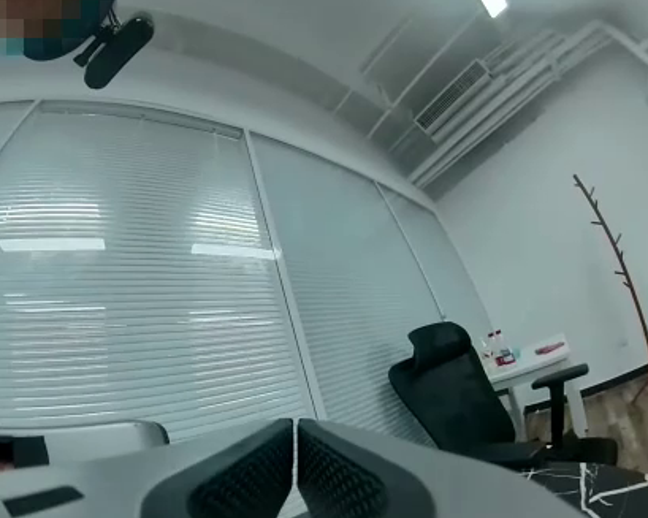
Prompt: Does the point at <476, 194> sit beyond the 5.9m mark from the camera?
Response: no

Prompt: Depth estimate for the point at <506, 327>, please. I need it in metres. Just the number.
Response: 1.88

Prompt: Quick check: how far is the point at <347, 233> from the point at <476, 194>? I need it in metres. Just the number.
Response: 2.01

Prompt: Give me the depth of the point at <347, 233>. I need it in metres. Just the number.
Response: 1.28

